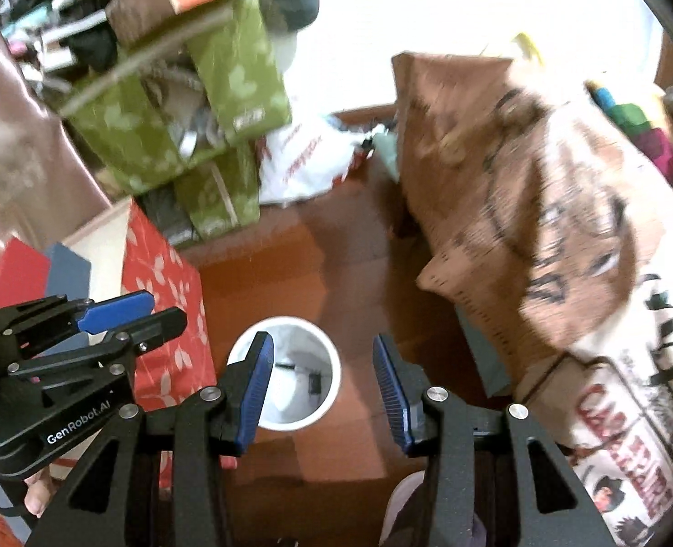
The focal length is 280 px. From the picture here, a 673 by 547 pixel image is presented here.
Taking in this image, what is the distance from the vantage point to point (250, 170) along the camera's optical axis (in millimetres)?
724

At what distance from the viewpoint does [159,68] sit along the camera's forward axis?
297 millimetres

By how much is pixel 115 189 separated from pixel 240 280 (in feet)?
1.310

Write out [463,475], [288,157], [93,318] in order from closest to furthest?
[463,475], [93,318], [288,157]

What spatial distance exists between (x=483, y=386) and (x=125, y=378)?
0.651m

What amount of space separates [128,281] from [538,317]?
0.557 m

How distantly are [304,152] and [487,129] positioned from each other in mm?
563

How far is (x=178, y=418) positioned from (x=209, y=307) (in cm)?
68.7

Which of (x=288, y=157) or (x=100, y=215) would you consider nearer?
(x=100, y=215)

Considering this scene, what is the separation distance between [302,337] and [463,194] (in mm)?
371

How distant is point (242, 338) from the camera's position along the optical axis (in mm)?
448

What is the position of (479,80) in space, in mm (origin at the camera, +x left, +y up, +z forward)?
(-182, 237, 252)

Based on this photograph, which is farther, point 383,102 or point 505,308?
point 383,102

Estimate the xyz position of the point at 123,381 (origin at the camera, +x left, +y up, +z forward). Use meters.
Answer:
(0.076, -0.039, 0.074)

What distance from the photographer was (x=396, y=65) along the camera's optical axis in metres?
0.356

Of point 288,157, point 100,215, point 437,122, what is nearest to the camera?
point 437,122

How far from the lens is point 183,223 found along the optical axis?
0.734 meters

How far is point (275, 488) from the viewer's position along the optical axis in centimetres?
46.5

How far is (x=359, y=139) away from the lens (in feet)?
2.838

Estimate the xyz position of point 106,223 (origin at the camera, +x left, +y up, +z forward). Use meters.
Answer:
(0.459, 0.101, 0.415)

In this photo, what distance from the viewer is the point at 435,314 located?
0.629 metres

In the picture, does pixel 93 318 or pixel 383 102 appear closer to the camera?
pixel 93 318

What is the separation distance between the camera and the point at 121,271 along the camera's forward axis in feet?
1.163
